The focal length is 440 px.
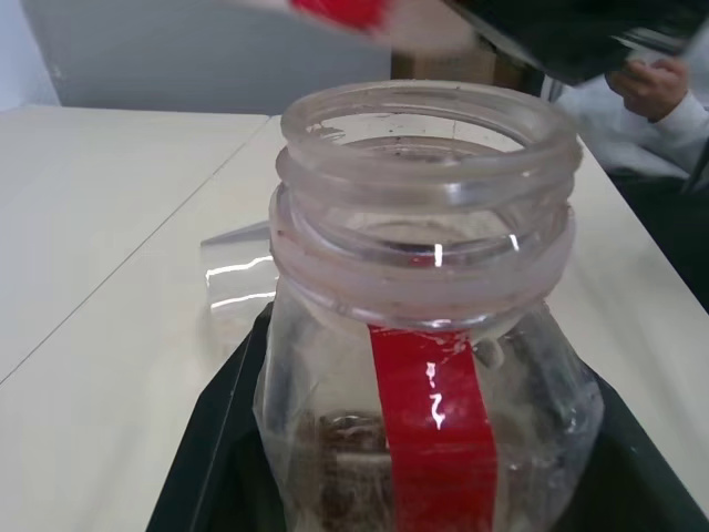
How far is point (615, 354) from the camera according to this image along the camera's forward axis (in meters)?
0.237

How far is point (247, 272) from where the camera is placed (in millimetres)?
222

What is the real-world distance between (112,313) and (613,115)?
991 millimetres

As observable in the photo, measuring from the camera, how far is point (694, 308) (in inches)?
10.48

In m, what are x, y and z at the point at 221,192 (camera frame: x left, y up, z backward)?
(0.124, 0.071, -0.402)

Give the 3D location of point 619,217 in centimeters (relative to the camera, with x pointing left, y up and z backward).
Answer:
(-21.9, 4.2, -35.2)

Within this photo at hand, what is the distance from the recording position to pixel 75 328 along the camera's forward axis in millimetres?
259

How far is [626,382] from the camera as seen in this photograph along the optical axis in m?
0.221

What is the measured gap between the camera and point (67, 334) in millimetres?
255

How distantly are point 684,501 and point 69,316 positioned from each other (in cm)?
30.7

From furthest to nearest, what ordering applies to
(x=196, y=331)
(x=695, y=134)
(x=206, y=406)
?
(x=695, y=134) > (x=196, y=331) > (x=206, y=406)

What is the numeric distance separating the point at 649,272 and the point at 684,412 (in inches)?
4.72

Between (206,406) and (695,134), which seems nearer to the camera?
(206,406)

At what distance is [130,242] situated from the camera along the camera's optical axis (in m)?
0.336

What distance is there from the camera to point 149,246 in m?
0.330

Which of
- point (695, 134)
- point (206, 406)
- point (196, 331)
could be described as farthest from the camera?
point (695, 134)

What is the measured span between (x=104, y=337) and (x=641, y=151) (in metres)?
1.020

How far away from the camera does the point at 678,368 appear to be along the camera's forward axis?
0.750 ft

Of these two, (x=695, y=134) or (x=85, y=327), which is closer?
(x=85, y=327)

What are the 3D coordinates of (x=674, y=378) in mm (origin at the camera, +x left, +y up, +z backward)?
(-169, -58, -224)

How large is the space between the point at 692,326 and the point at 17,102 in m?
0.883
